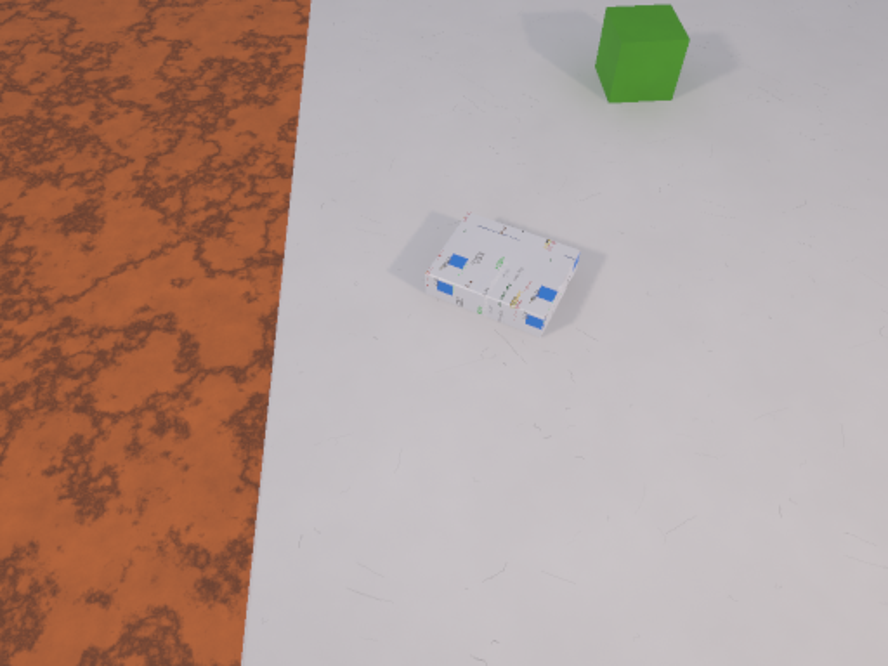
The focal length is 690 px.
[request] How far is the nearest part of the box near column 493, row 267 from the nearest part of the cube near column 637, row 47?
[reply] About 7.4 inches
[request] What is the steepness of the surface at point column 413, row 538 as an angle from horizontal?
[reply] About 0°
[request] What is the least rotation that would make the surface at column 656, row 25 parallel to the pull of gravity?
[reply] About 90°
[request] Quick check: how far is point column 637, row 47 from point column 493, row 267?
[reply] About 9.3 inches
